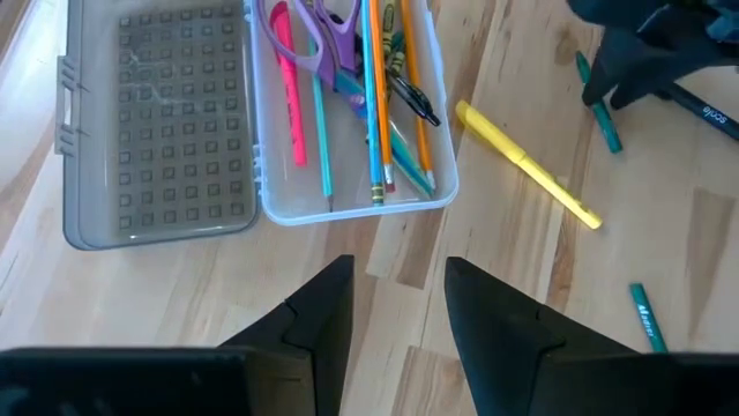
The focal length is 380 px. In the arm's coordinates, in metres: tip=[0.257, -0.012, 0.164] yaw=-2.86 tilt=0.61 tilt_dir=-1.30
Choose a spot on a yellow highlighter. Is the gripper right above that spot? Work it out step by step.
Yellow highlighter: pixel (476, 121)
Spot straight below the gripper: (386, 296)
Offset right in the image ≈ 0.068 m
Offset up in the image ≈ 0.128 m
Image right, in the arm's axes = (cos(yaw), sin(yaw)) = (cos(-2.86), sin(-2.86)) = (-0.961, -0.278)
Image up, in the arm's axes = (-sin(yaw), cos(yaw)) = (0.278, -0.961)
Move = offset right × image right + offset up × image up = 0.068 × (-0.961, -0.278) + 0.128 × (0.278, -0.961) = (-0.030, -0.142) m
Target = tip + move = (0.257, -0.012) + (-0.030, -0.142) = (0.227, -0.154) m
Distance to move = √((-0.030)² + (-0.142)²) = 0.145 m
Lined up (within 0.02 m)? 0.145 ≥ 0.02, so no
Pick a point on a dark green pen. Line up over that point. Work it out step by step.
Dark green pen: pixel (598, 109)
Spot straight below the gripper: (386, 296)
Offset right in the image ≈ 0.168 m
Offset up in the image ≈ 0.142 m
Image right, in the arm's axes = (cos(yaw), sin(yaw)) = (cos(-2.86), sin(-2.86)) = (-0.961, -0.278)
Image up, in the arm's axes = (-sin(yaw), cos(yaw)) = (0.278, -0.961)
Move = offset right × image right + offset up × image up = 0.168 × (-0.961, -0.278) + 0.142 × (0.278, -0.961) = (-0.122, -0.183) m
Target = tip + move = (0.257, -0.012) + (-0.122, -0.183) = (0.135, -0.195) m
Distance to move = √((-0.122)² + (-0.183)²) = 0.220 m
Lined up before the move (within 0.02 m)? 0.220 ≥ 0.02, so no
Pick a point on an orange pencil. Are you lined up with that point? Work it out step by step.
Orange pencil: pixel (378, 56)
Spot straight below the gripper: (386, 296)
Offset right in the image ≈ -0.006 m
Offset up in the image ≈ 0.166 m
Image right, in the arm's axes = (cos(yaw), sin(yaw)) = (cos(-2.86), sin(-2.86)) = (-0.961, -0.278)
Image up, in the arm's axes = (-sin(yaw), cos(yaw)) = (0.278, -0.961)
Move = offset right × image right + offset up × image up = -0.006 × (-0.961, -0.278) + 0.166 × (0.278, -0.961) = (0.052, -0.158) m
Target = tip + move = (0.257, -0.012) + (0.052, -0.158) = (0.309, -0.170) m
Distance to move = √(0.052² + (-0.158)²) = 0.166 m
Lined up (within 0.02 m)? 0.166 ≥ 0.02, so no
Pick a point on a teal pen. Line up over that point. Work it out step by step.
Teal pen: pixel (644, 312)
Spot straight below the gripper: (386, 296)
Offset right in the image ≈ 0.183 m
Offset up in the image ≈ -0.012 m
Image right, in the arm's axes = (cos(yaw), sin(yaw)) = (cos(-2.86), sin(-2.86)) = (-0.961, -0.278)
Image up, in the arm's axes = (-sin(yaw), cos(yaw)) = (0.278, -0.961)
Move = offset right × image right + offset up × image up = 0.183 × (-0.961, -0.278) + (-0.012) × (0.278, -0.961) = (-0.179, -0.039) m
Target = tip + move = (0.257, -0.012) + (-0.179, -0.039) = (0.078, -0.051) m
Distance to move = √((-0.179)² + (-0.039)²) = 0.183 m
Lined up before the move (within 0.02 m)? 0.183 ≥ 0.02, so no
